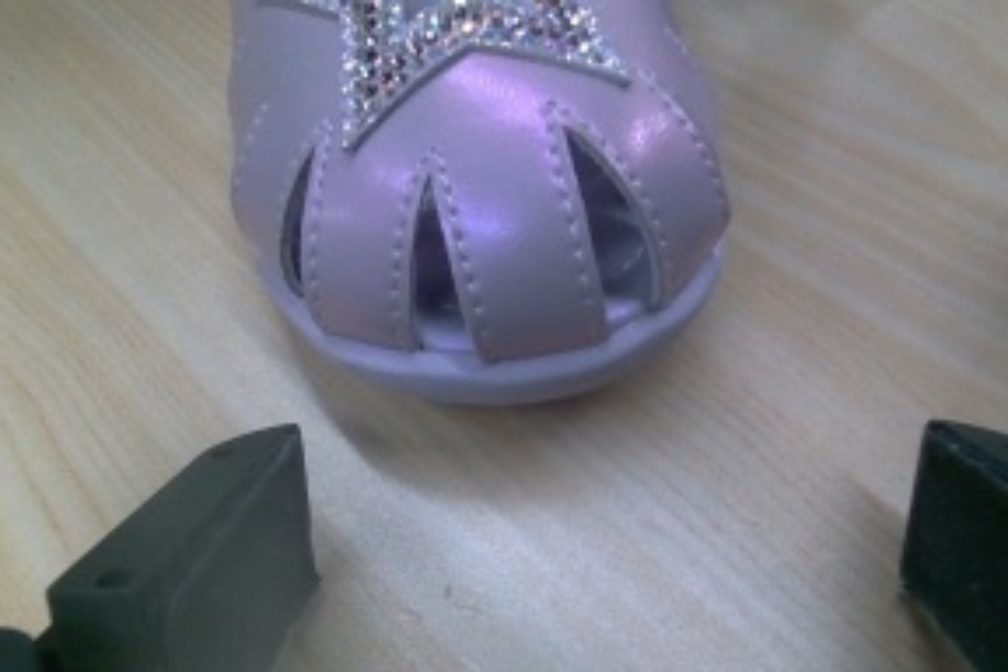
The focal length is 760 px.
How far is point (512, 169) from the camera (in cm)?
8.7
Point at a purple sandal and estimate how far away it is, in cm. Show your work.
Location: (484, 201)
Opposite edges: (236, 203), (726, 203)
Size in pixels = 726 - 236 = 490 px
True size ≈ 6.1 cm
Depth = focal length * true size / size in pixels = 760 * 6.1 / 490 = 9.5 cm
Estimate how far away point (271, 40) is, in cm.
9.7
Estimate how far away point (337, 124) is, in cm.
8.9
